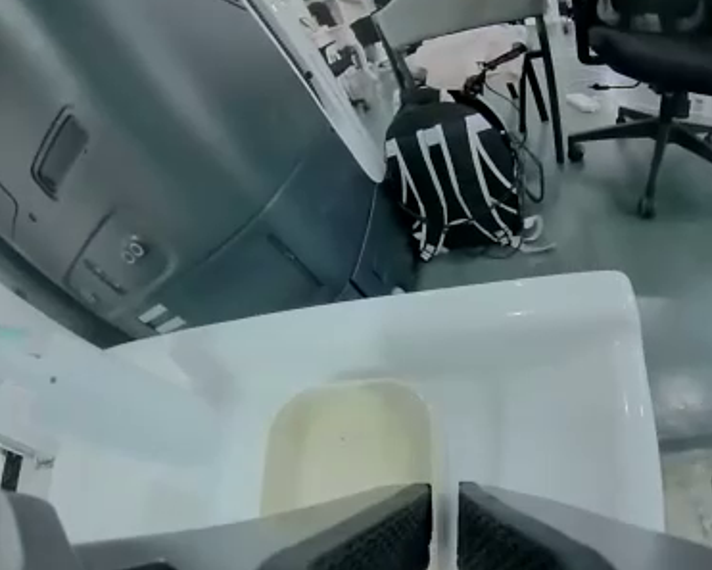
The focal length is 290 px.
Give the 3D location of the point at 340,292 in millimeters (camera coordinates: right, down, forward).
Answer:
(-26, 13, 508)

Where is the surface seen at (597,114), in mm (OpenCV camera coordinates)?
(1010, -854, 967)

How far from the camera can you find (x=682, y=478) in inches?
11.35

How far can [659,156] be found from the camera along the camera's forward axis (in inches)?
21.42

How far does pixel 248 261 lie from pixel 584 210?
86.5 centimetres

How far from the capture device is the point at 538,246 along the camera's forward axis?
0.683 meters

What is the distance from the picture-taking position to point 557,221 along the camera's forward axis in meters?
0.703

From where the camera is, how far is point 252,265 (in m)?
0.428

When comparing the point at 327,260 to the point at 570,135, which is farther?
the point at 570,135

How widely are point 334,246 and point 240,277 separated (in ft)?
0.518

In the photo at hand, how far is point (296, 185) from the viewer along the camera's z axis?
46.2 cm

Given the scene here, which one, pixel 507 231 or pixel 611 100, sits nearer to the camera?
pixel 507 231

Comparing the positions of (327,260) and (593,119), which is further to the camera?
(593,119)

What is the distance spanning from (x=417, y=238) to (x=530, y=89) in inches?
43.20

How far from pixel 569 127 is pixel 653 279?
2.840 feet

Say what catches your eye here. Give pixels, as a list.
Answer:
- pale cream dish (334, 440)

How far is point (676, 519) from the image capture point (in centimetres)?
24.6

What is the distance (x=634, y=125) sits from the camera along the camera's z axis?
0.636 meters
